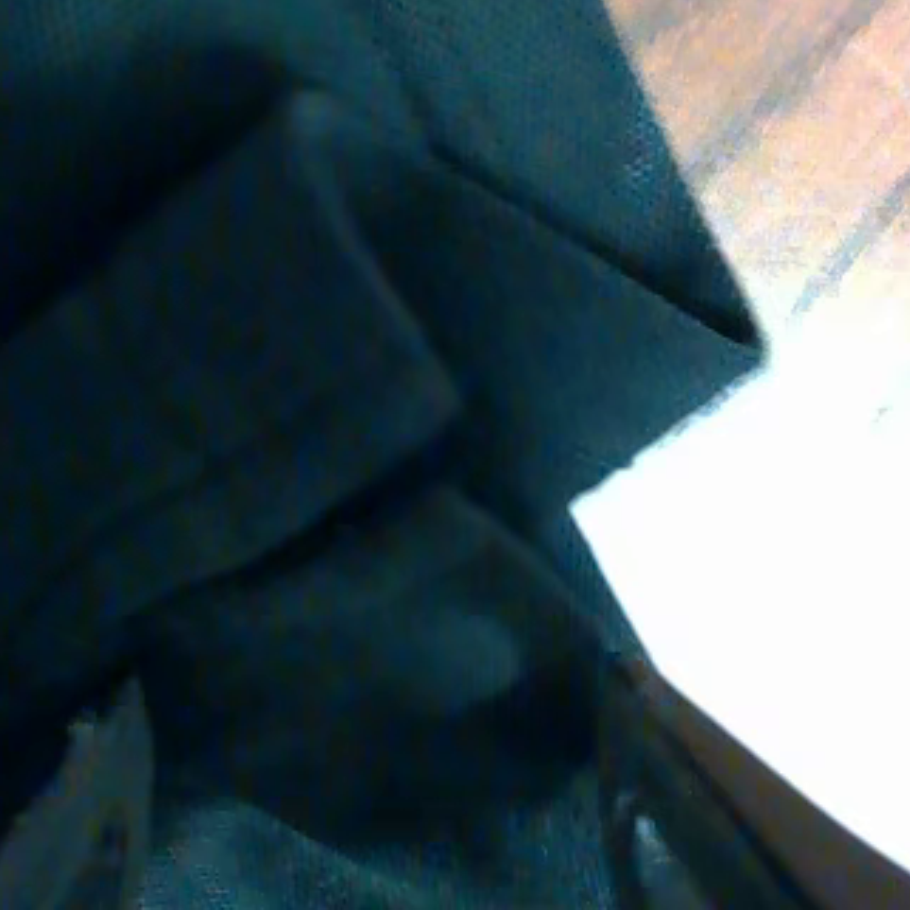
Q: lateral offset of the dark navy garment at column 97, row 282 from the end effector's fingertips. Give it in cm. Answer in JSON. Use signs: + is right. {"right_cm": -2.5}
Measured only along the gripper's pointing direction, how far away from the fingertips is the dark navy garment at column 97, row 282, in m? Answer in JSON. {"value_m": 0.011}
